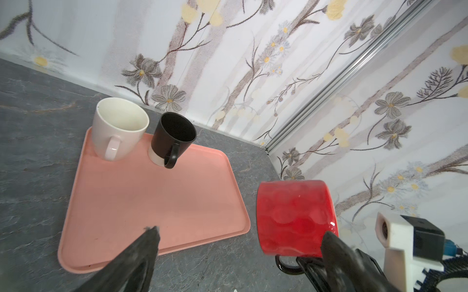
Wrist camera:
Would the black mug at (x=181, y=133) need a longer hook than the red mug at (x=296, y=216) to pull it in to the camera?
yes
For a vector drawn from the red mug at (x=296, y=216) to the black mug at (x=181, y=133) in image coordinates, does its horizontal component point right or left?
left
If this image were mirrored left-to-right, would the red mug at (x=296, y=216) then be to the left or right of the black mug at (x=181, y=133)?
left
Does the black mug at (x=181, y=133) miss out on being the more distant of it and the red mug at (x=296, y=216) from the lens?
no
